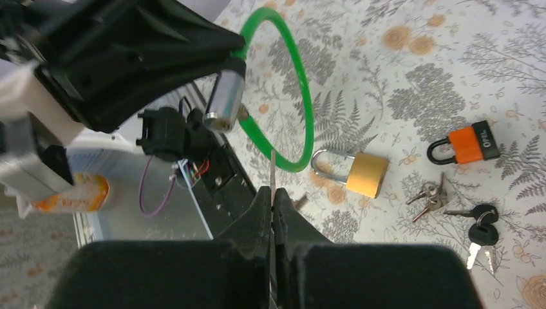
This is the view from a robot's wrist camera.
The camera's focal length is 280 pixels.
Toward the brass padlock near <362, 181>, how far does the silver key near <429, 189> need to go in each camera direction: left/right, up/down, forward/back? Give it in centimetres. left: 7.6 centimeters, up: 0.7 centimeters, forward: 3.3 centimeters
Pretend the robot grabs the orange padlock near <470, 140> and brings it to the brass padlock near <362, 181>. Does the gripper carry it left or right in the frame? left
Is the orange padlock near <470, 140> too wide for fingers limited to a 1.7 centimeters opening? yes
